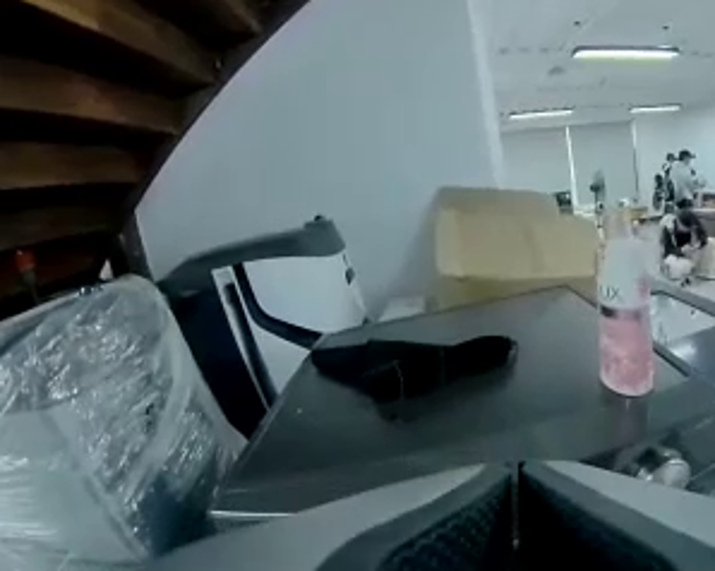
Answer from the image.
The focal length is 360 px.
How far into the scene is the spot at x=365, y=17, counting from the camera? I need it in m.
1.415 m
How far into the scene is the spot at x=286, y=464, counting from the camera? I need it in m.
0.427 m
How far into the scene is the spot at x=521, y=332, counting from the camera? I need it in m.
0.566 m
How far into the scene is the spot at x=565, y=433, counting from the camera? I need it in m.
0.307 m
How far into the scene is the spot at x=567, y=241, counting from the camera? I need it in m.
1.008 m
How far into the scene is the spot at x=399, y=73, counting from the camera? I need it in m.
1.477 m
